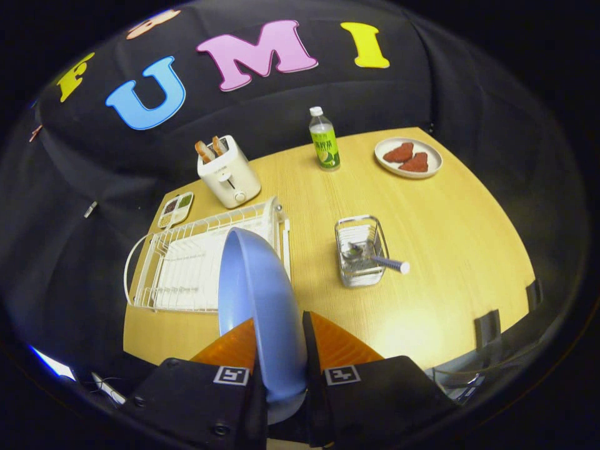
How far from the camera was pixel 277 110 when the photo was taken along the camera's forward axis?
619mm

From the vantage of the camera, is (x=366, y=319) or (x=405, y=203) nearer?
(x=366, y=319)

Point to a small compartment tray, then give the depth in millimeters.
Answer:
[175, 209], 627 millimeters

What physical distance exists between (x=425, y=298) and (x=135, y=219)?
1.142 metres

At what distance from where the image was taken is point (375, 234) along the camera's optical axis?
0.322 metres

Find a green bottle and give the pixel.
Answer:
(324, 140)

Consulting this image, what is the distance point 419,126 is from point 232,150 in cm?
83.4

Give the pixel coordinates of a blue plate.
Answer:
[254,294]

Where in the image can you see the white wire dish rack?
(185, 262)

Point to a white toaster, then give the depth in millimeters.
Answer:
(227, 172), 452 millimeters

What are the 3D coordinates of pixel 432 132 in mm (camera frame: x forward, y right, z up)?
(758, 661, 535)

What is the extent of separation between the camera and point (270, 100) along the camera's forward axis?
0.580 metres

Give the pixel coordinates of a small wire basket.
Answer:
(361,250)

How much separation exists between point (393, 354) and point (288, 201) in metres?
0.439

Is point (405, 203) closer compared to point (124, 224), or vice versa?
point (405, 203)

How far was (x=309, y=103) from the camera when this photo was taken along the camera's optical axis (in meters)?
0.611

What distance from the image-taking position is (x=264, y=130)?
67.4 centimetres

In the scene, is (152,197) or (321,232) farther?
(152,197)

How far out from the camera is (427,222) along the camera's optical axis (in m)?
0.362

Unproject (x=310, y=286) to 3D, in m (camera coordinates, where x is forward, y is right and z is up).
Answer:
(0.350, 0.019, -0.125)

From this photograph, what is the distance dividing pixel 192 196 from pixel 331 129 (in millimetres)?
510

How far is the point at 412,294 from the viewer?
0.924 ft

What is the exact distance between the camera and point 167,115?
1.724 feet
